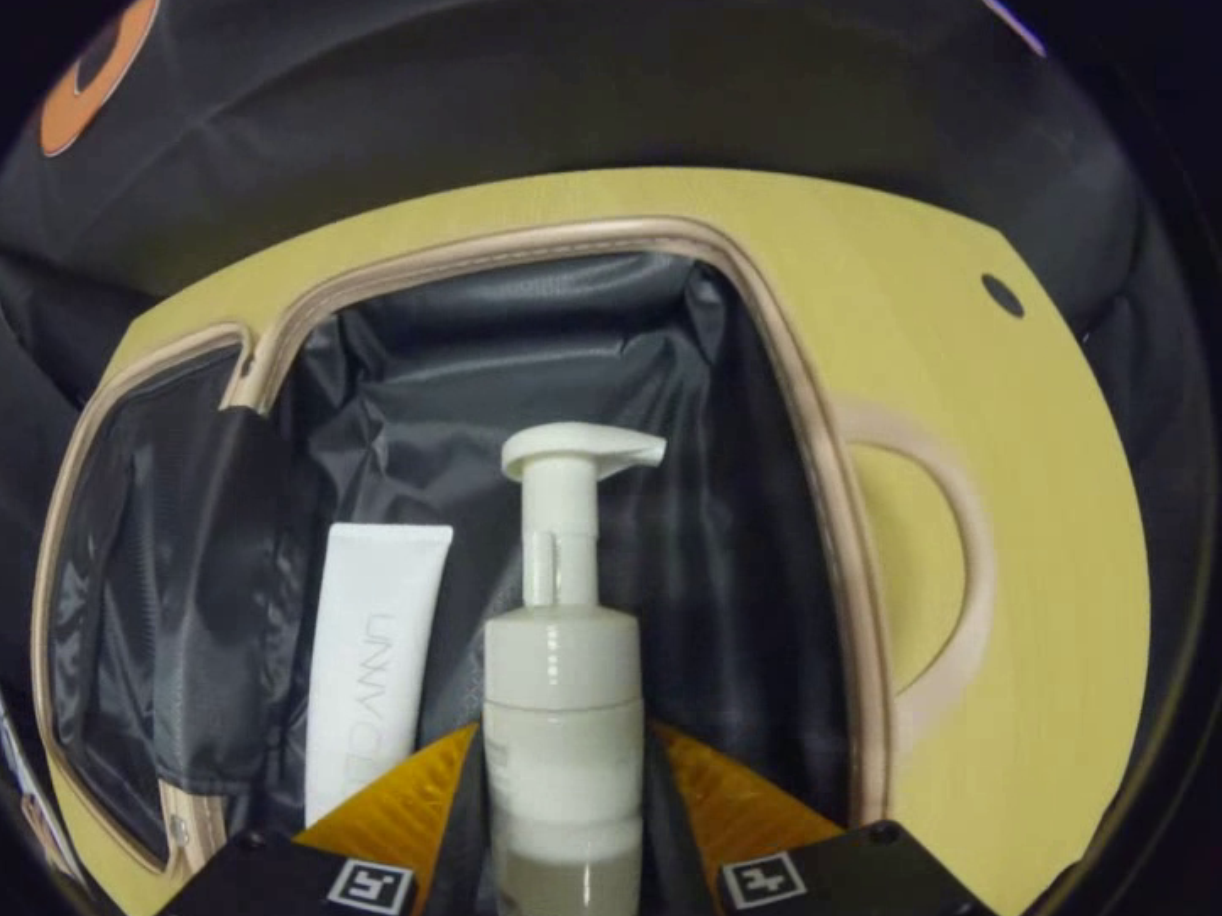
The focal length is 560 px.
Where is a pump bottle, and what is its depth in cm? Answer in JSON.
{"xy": [563, 751], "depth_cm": 10.7}
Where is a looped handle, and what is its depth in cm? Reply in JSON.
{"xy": [942, 583], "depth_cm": 24.2}
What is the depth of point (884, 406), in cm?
28.7
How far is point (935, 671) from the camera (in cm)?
22.6
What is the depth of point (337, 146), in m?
0.359
